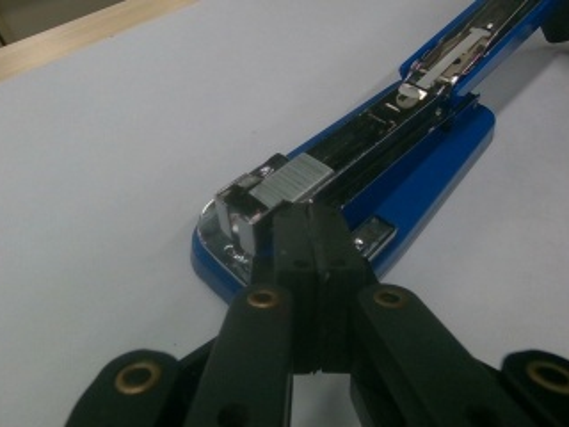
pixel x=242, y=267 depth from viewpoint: 10.2 cm.
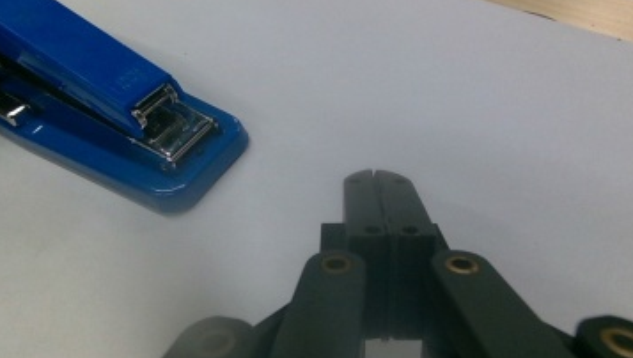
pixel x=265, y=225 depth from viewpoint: 14.6 cm.
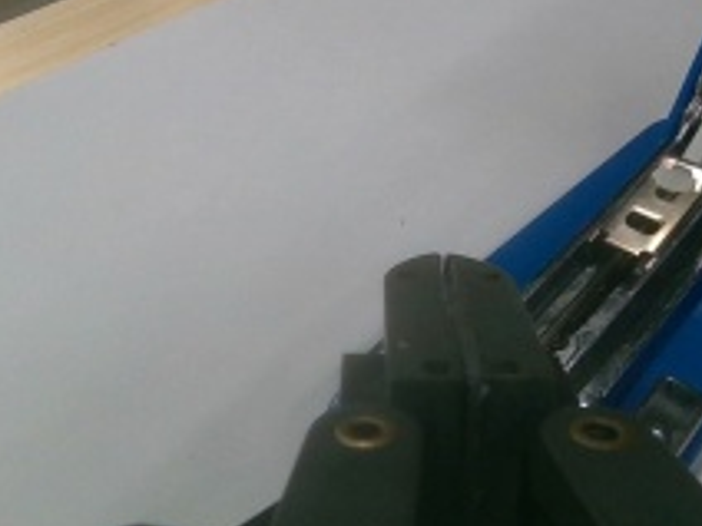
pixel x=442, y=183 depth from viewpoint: 19.1 cm.
